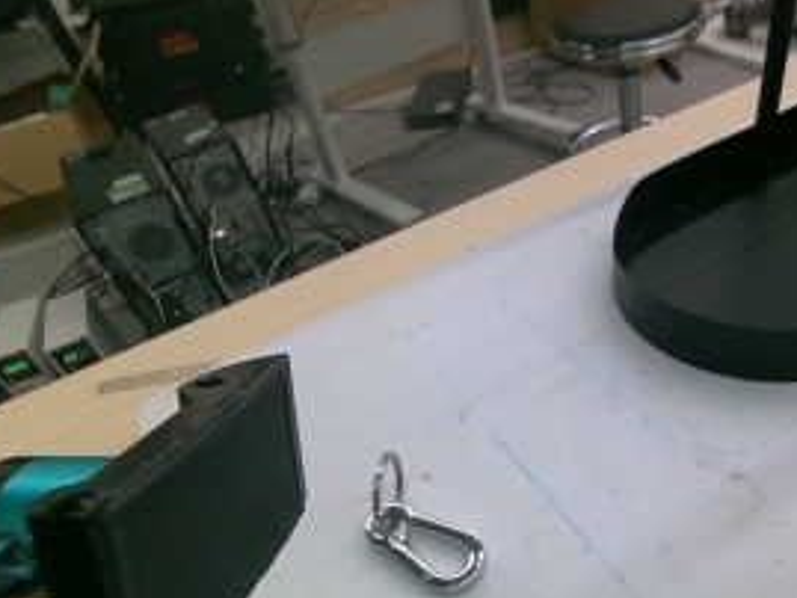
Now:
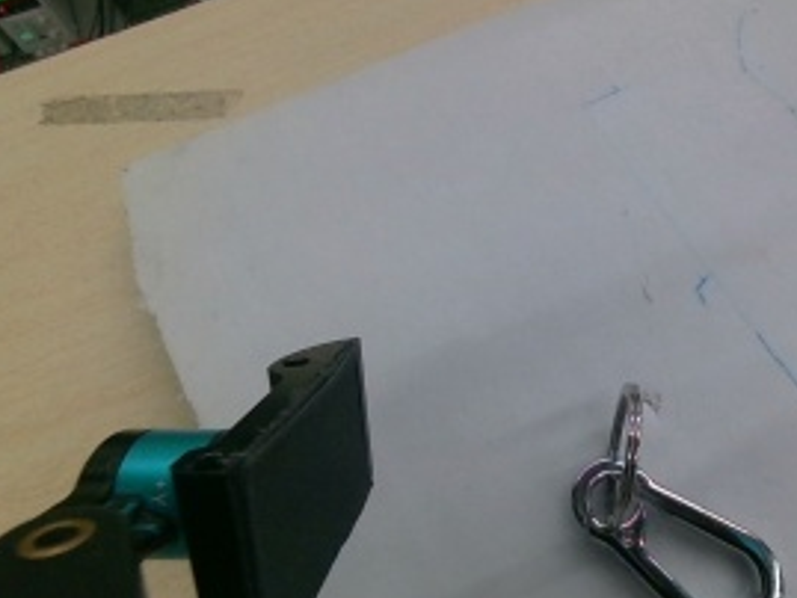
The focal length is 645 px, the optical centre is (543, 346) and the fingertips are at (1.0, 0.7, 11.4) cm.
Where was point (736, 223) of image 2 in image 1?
[487, 380]
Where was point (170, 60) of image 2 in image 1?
[178, 350]
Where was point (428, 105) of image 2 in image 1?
[319, 347]
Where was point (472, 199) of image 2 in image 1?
[338, 390]
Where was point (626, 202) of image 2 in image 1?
[425, 379]
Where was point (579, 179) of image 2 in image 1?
[399, 371]
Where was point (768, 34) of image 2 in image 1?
[518, 284]
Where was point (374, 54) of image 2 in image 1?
[300, 329]
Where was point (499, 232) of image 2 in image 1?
[350, 404]
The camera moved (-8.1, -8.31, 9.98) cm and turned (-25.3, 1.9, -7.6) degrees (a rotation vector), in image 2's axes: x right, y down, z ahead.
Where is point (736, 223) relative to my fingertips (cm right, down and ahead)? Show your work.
Match in image 1: (487, 380)
Lens distortion: small
Corrected for the turn = (487, 380) rotated by (25.3, -1.9, 7.6) degrees = (475, 72)
Disparity in x = 475 − 736 = -261 px
Pixels from centre = 475 − 543 = -68 px
Depth = (focal length × move right − pixels from centre × move ahead) / disparity = (645 × (-8.1) − (-68) × 9.98) / (-261) = (-5224.5 − (-678.64)) / (-261) = -4545.86 / (-261) = 17.4 cm
Right of the camera = (x − centre x) × depth / focal length = (736 − 543) × 17.4 / 645 = 5.2 cm
Down from the camera = (y − centre y) × depth / focal length = (223 − 346) × 17.4 / 645 = -3.3 cm
From the fingertips = (right, down, depth) − fingertips = (5.2, -3.3, 17.4) − (1.0, 0.7, 11.4) = (4.2, -4.0, 6.0) cm
If I closed now, would that point be between the fingertips? no
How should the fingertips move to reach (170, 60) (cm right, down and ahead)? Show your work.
Match in image 1: (178, 350)
Lens distortion: small
Corrected for the turn = (178, 350) rotated by (25.3, -1.9, 7.6) degrees = (125, -17)
Disparity in y = -17 − 60 = -77 px
Pixels from centre = -17 − 346 = -363 px
Depth = (focal length × move down − pixels from centre × move ahead) / disparity = (645 × (-8.31) − (-363) × 9.98) / (-77) = (-5359.95 − (-3622.74)) / (-77) = -1737.21 / (-77) = 22.6 cm
Right of the camera ≈ -13.2 cm
Down from the camera ≈ -10.1 cm
From the fingertips = (right, down, depth) − fingertips = (-13.2, -10.1, 22.6) − (1.0, 0.7, 11.4) = (-14.2, -10.8, 11.2) cm
If I closed now, would that point be between the fingertips? no
